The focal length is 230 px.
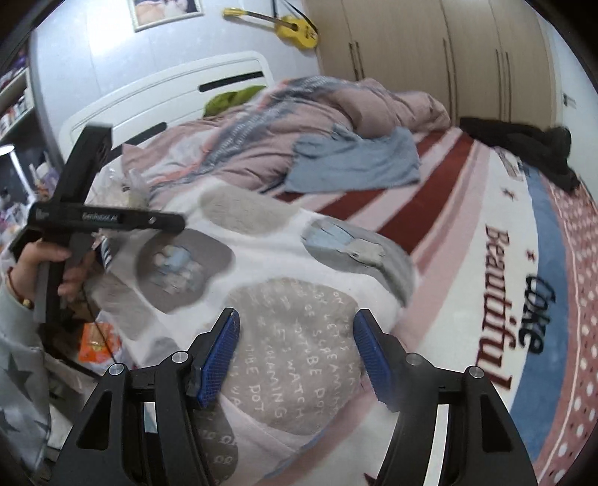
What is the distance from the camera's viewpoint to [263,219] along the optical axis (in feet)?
0.679

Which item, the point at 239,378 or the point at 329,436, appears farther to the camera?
the point at 329,436

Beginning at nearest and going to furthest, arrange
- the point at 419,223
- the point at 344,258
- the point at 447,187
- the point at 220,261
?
the point at 344,258
the point at 220,261
the point at 419,223
the point at 447,187

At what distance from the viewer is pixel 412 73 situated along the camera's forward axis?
119.6cm

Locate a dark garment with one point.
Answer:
(523, 145)

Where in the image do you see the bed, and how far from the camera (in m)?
(467, 239), 0.299 m

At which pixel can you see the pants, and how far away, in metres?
(284, 269), 0.160 metres

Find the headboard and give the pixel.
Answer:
(168, 97)

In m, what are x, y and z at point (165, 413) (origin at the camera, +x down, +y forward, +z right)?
(0.044, 0.045, -0.036)

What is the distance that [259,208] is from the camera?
0.716 ft

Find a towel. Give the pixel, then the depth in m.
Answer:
[358, 160], 0.538 m

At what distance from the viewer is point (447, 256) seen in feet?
0.934

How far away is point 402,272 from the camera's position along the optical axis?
15.0 cm

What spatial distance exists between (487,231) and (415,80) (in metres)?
1.727

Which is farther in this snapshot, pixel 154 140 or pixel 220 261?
pixel 154 140

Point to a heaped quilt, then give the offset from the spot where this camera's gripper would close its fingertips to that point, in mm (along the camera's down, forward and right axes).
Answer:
(299,116), offset (-478, 512, 16)

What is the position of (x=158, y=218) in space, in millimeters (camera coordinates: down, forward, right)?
(-35, 196, -133)

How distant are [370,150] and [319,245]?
1.676 ft

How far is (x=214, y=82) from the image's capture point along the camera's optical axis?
1090 mm

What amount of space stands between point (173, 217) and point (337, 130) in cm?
56.1

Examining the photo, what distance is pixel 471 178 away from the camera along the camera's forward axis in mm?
427

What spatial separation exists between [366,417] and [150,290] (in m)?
0.228

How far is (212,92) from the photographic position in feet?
3.643
